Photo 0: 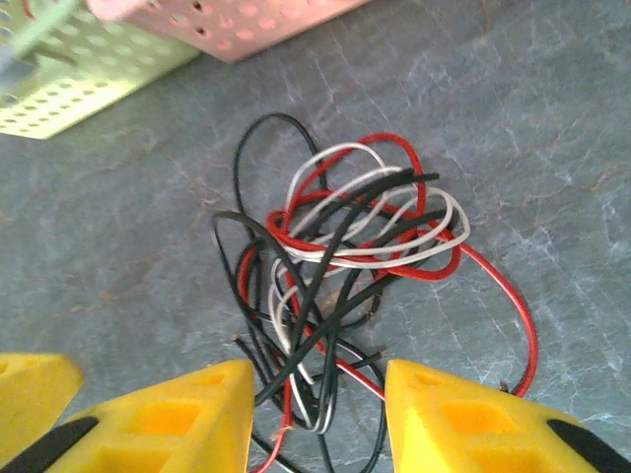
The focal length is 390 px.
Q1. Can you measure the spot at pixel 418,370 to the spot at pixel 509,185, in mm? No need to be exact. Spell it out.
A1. One hundred fourteen millimetres.

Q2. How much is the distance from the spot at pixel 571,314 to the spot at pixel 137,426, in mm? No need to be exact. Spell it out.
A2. One hundred sixty-one millimetres.

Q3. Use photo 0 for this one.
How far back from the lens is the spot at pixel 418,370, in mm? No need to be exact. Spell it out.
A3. Eighty-three millimetres.

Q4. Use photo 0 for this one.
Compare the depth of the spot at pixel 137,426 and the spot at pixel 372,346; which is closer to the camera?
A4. The spot at pixel 137,426.

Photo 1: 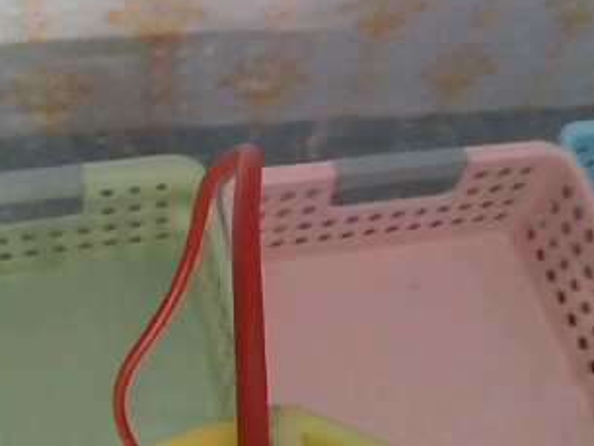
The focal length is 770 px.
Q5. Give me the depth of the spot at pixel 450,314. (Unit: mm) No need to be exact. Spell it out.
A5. Four hundred seventy-six millimetres.

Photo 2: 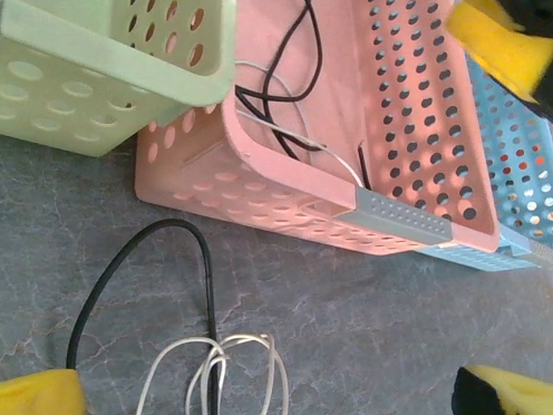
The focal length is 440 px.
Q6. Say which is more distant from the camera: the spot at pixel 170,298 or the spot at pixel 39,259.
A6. The spot at pixel 170,298.

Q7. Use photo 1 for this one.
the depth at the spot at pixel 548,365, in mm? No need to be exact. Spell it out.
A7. Four hundred sixty-nine millimetres.

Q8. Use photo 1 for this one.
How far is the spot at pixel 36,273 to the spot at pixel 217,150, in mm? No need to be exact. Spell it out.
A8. One hundred fifty-two millimetres.

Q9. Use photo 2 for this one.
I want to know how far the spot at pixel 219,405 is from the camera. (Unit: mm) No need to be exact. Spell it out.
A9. One hundred ninety-seven millimetres.

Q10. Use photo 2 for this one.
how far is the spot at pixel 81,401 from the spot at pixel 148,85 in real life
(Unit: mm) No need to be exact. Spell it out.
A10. Eighty millimetres.

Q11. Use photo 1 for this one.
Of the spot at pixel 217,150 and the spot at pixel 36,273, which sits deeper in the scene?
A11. The spot at pixel 217,150.

